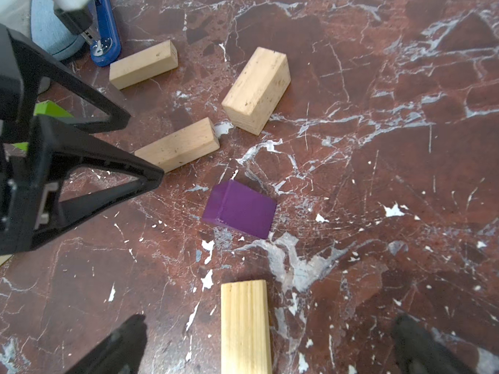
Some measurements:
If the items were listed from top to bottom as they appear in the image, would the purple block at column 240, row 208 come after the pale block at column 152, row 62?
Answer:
Yes.
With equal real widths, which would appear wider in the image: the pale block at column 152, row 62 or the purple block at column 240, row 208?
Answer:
The purple block.
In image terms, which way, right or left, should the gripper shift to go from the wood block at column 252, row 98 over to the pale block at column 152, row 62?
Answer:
Left.
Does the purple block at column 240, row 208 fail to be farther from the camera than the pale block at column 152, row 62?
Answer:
Yes.
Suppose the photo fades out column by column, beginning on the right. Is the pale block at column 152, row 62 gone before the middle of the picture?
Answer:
No.
